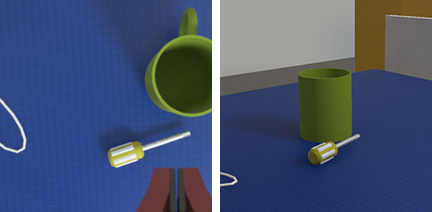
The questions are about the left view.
The actual distance between the spot at pixel (83, 101) and the mug seen at (188, 73) is close to 137 mm.
The camera depth at the mug seen at (188, 73) is 477 mm.
The screwdriver seen at (136, 149) appears at a camera distance of 463 mm.
Taking depth into account, the spot at pixel (79, 194) and the screwdriver seen at (136, 149) are 96 mm apart.
The z-distance from the camera to the spot at pixel (124, 95) is 484 mm.
From the lens, the spot at pixel (83, 101) is about 486 mm away.
From the viewpoint of this photo, the spot at pixel (177, 48) is 469 mm away.
